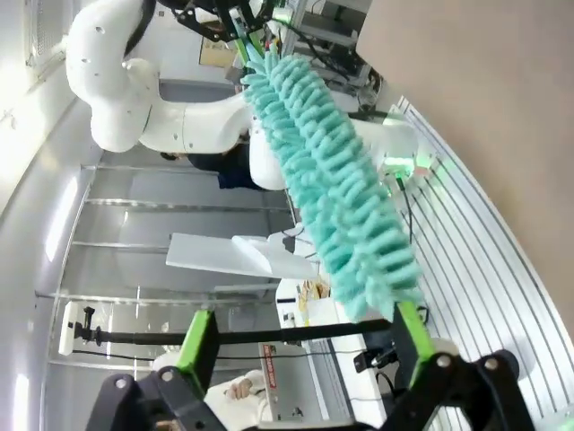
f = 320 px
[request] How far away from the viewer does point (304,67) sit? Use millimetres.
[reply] approx. 264 millimetres
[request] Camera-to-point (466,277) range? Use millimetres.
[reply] approx. 575 millimetres
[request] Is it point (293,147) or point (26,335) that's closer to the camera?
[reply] point (293,147)
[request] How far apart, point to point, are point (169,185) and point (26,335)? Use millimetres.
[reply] approx. 2275 millimetres
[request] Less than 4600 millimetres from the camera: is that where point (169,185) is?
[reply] yes
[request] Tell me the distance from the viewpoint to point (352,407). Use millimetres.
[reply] approx. 755 millimetres
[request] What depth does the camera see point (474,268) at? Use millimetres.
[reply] approx. 559 millimetres
